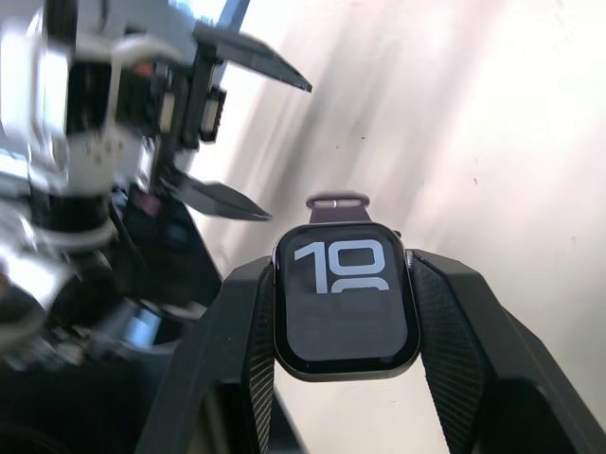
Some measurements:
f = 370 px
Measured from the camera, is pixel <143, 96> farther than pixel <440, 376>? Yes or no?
yes
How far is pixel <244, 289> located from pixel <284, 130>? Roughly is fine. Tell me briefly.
Close to 279 mm.
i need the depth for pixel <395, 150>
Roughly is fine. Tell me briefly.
The depth is 206 mm.
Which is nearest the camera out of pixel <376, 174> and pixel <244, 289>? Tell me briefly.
Pixel <244, 289> is closer.
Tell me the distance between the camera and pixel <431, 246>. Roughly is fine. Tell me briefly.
Maybe 167 mm.
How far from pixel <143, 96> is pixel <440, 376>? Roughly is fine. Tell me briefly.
Around 188 mm.
